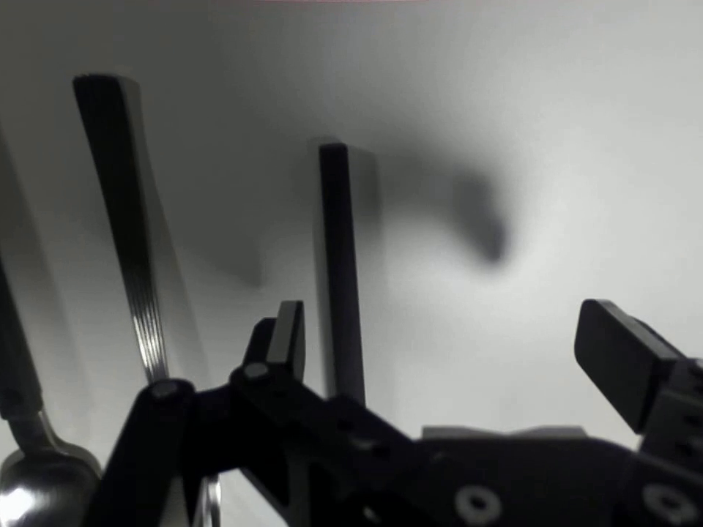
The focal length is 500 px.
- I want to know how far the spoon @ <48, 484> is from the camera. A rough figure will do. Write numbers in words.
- Nineteen centimetres
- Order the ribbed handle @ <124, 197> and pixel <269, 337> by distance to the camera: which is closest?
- Pixel <269, 337>
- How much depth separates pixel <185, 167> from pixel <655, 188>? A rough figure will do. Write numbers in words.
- Three centimetres
